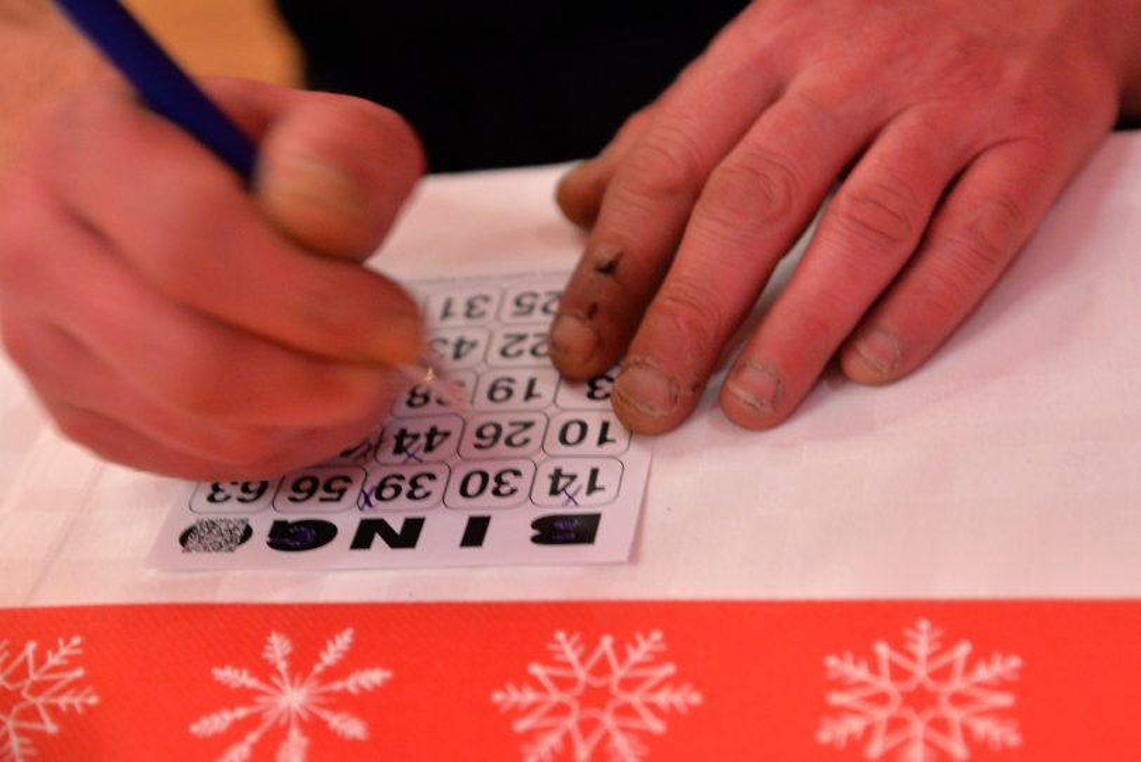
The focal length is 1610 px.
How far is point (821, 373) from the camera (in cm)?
32.0
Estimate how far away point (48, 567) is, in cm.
32.3
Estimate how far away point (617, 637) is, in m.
0.282
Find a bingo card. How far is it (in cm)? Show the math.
Location: (446, 461)
Opposite edges: (155, 563), (606, 407)
Apparent size = √((606 - 155)² + (563 - 407)²) = 477 px
Physical size ≈ 9.5 cm
Distance from the camera = focal length × physical size / apparent size = 1610 × 9.5 / 477 = 32.1 cm
